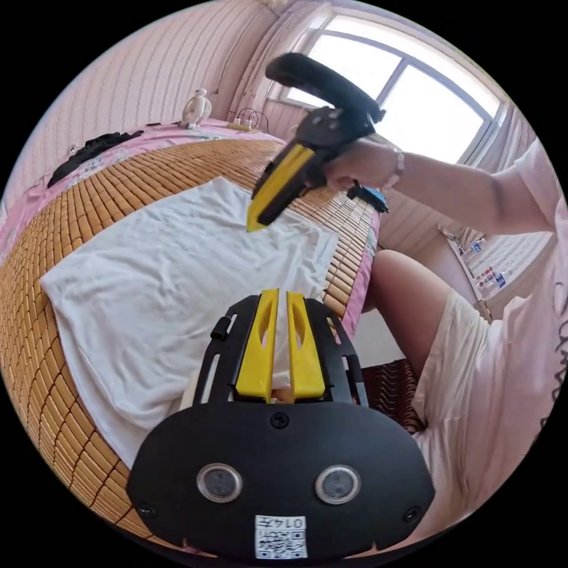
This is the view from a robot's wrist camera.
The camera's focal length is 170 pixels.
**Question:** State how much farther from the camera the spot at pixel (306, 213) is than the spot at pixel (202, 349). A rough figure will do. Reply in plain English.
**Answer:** Roughly 11 in farther from the camera.

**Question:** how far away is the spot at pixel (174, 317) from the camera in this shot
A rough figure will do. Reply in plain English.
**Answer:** Depth: 7 in.

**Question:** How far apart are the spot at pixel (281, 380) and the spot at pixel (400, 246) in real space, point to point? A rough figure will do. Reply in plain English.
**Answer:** I'd say 91 in.

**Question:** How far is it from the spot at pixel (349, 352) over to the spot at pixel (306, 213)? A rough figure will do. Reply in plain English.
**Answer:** Around 18 in, point to point.

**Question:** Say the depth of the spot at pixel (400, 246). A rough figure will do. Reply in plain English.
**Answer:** Close to 72 in.

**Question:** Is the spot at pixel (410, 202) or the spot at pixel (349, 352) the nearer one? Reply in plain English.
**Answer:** The spot at pixel (349, 352), I think.

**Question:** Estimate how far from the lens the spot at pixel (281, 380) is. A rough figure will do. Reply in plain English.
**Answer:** I'd estimate 7 in.

